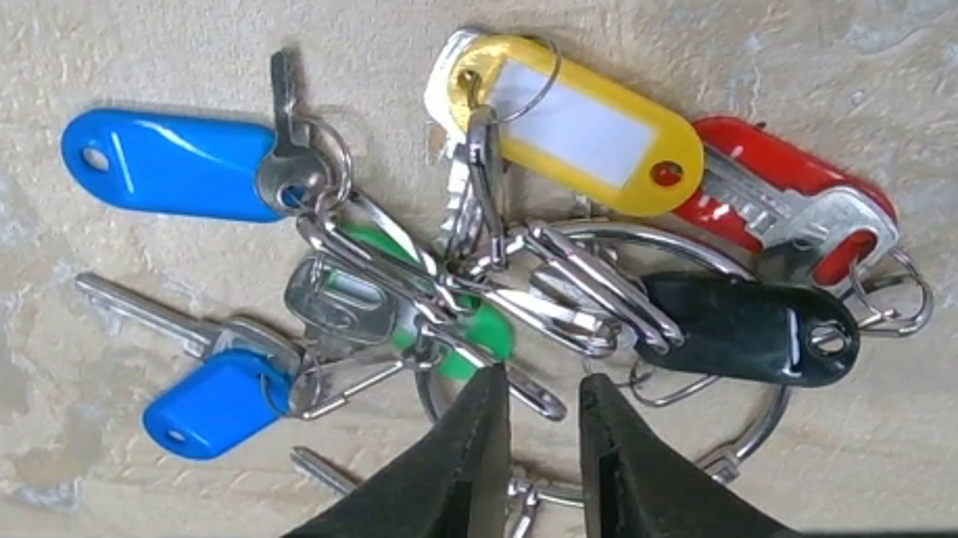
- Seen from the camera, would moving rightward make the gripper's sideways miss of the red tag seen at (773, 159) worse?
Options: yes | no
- no
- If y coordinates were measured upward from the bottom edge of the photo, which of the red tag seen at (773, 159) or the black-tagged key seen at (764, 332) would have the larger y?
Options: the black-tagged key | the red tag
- the red tag
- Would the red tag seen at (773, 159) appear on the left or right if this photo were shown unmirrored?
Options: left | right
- right
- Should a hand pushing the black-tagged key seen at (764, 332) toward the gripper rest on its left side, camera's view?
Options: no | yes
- no
